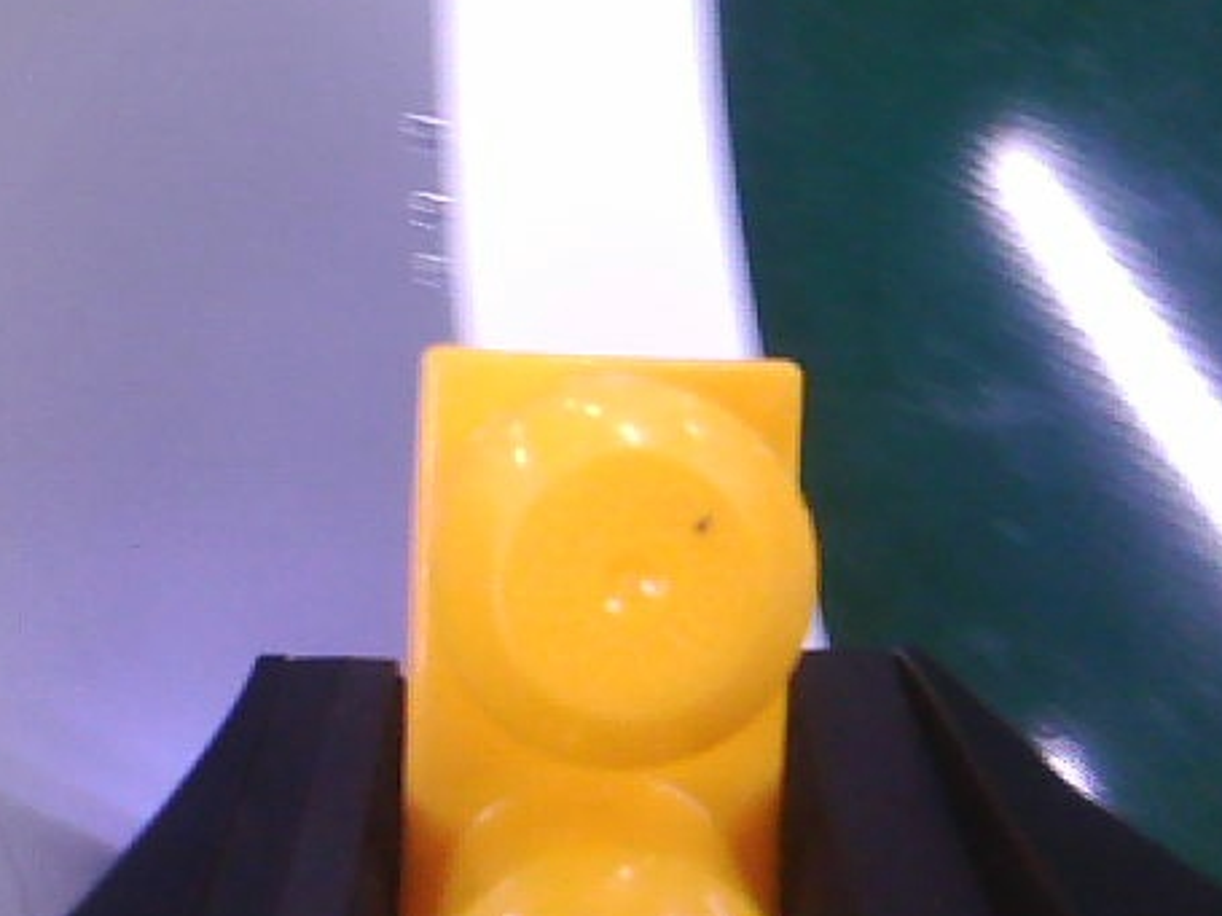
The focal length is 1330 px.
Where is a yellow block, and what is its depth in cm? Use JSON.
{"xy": [619, 554], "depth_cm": 9.7}
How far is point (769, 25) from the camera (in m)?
0.364
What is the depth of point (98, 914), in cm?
8.1
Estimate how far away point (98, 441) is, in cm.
99.7
